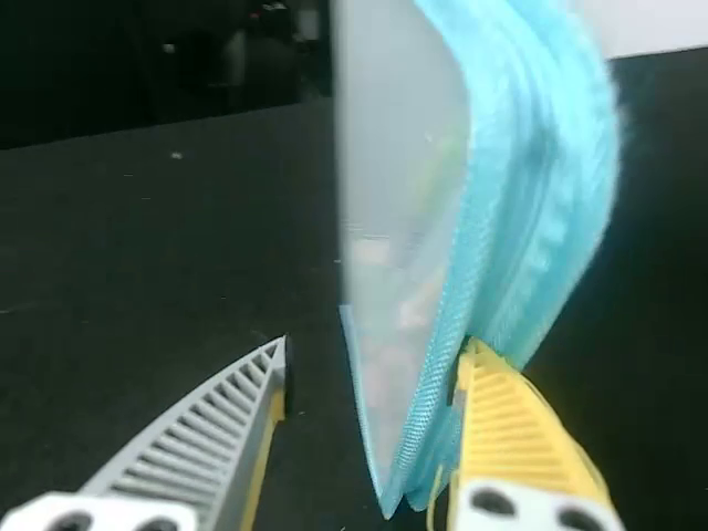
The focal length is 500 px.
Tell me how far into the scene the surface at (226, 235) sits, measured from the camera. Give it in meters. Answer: 0.374 m from the camera.
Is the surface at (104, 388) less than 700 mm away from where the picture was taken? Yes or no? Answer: Yes.
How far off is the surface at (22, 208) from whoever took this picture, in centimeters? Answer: About 40.8 cm.
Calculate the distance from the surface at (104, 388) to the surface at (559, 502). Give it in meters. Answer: Around 0.279 m.
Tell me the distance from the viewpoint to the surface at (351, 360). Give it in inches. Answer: Approximately 11.4 in.
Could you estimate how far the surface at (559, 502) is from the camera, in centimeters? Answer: It's about 7.6 cm away.
